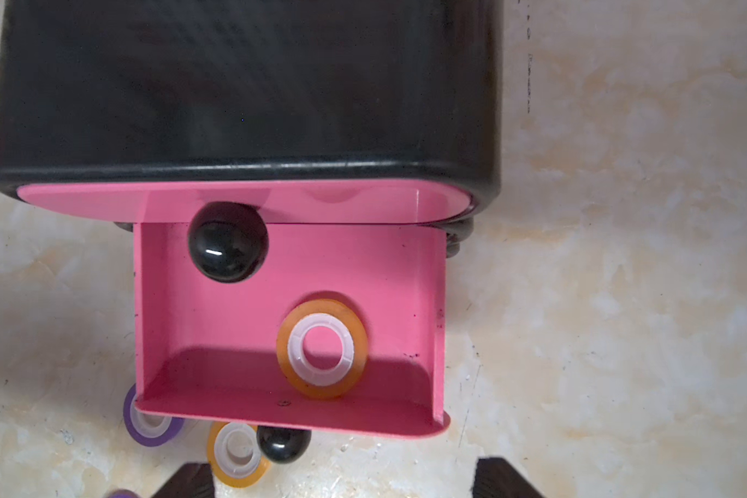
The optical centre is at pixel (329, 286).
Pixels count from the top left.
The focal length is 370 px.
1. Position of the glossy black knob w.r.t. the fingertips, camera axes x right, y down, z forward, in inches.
(-1.6, -2.5, 1.7)
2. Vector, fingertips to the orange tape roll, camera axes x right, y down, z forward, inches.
(-0.4, -0.5, 5.0)
